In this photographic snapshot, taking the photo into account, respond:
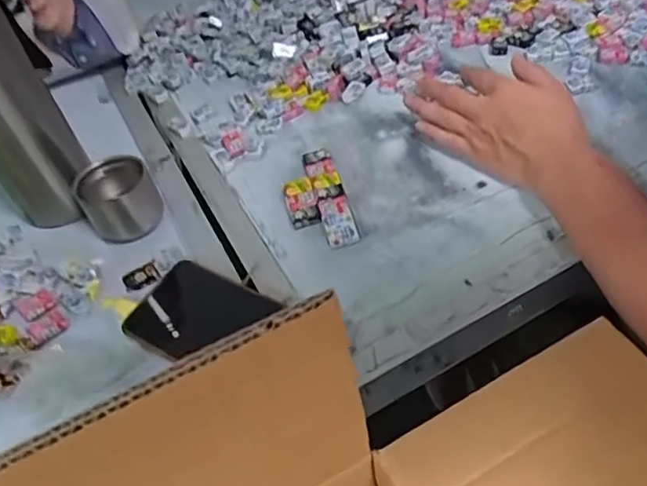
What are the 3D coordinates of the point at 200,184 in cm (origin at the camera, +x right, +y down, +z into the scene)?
(-11.5, -5.5, 56.4)

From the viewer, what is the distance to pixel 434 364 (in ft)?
1.427

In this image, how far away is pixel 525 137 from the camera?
19.08 inches

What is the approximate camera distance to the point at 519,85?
49.7 cm

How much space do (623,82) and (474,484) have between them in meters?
0.448

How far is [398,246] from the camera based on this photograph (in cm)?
48.5

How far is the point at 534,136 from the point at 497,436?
26.3 cm

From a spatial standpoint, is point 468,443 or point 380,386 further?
point 380,386

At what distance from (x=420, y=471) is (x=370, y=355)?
4.28 inches

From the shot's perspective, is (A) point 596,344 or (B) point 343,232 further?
(B) point 343,232

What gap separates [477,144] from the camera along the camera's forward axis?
0.521m

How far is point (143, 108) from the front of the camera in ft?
2.136

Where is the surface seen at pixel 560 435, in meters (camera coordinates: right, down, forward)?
(0.136, 0.111, 0.327)

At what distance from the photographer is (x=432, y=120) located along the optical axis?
0.550 metres

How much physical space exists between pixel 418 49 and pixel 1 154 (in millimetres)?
417

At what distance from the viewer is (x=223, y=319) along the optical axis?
31.01 inches

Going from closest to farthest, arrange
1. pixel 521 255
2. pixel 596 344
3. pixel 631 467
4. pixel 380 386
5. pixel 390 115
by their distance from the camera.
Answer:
pixel 631 467
pixel 596 344
pixel 380 386
pixel 521 255
pixel 390 115

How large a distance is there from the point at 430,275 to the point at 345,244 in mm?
76

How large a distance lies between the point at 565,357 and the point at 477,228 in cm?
15.8

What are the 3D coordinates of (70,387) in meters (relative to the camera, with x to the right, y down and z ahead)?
(-0.176, 0.101, 0.420)

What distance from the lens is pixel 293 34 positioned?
2.196ft

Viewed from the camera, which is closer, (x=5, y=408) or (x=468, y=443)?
(x=468, y=443)

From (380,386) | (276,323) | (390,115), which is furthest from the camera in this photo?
(390,115)
